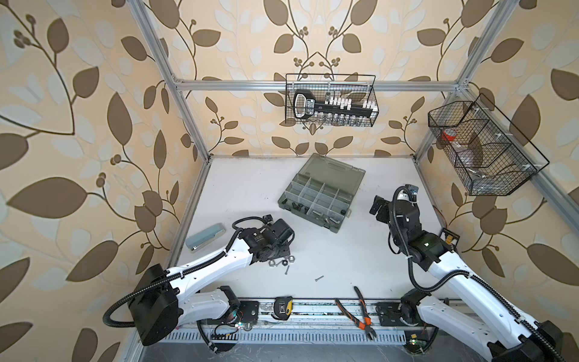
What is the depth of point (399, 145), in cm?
120.3
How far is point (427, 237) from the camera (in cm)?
56.6
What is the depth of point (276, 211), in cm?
101.1
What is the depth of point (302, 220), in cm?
98.1
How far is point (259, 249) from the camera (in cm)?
56.1
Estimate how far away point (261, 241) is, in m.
0.574
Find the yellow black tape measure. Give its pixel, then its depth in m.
(281, 304), 0.747 m
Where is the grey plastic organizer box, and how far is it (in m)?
(322, 191), 1.069 m
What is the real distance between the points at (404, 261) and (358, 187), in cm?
56.2
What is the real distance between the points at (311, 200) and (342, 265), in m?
0.290
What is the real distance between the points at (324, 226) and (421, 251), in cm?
45.0
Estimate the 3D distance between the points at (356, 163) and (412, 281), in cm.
76.8
